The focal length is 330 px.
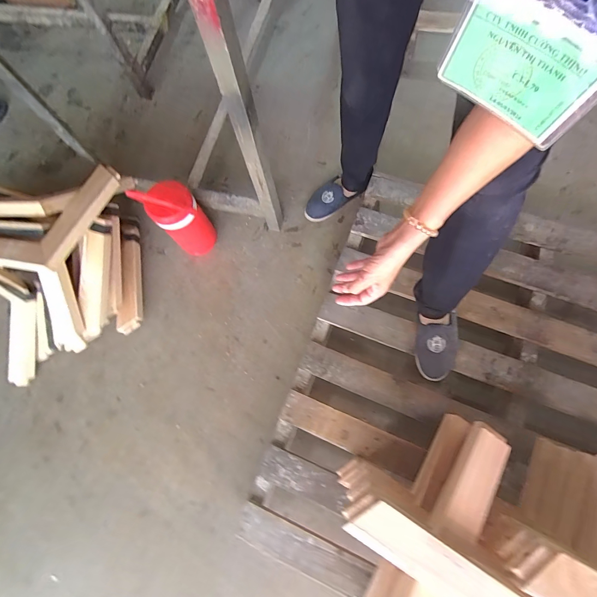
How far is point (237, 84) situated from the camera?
540mm

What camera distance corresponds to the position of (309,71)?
46.67 inches

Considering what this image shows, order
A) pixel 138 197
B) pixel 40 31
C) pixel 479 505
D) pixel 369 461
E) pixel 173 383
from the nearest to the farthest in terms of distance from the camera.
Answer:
1. pixel 479 505
2. pixel 369 461
3. pixel 138 197
4. pixel 173 383
5. pixel 40 31

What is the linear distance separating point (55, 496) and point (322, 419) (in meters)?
0.713

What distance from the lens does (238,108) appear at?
59.3cm

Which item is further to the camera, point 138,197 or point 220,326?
point 220,326

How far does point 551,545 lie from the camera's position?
0.440 meters

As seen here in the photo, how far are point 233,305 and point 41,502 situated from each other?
27.15 inches

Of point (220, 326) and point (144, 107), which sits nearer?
point (220, 326)

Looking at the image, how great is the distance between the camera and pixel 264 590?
30.14 inches

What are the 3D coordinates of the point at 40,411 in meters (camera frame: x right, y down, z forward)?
(-0.703, 0.309, 0.889)

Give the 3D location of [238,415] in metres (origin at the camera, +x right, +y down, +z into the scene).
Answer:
(-0.163, 0.317, 0.883)

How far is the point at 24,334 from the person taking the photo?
878mm

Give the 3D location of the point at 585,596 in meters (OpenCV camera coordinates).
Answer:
(0.356, 0.370, 0.405)

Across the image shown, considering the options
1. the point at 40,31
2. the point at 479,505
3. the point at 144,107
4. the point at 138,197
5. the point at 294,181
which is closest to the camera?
the point at 479,505

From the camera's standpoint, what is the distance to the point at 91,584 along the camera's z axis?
0.779 meters

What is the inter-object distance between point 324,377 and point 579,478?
19.48 inches

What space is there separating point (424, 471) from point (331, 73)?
1.279 meters

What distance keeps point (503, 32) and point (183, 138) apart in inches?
44.06

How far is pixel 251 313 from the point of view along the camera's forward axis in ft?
3.142

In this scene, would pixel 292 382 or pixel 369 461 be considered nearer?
pixel 369 461

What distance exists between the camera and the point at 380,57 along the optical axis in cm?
56.3

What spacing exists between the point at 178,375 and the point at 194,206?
18.38 inches
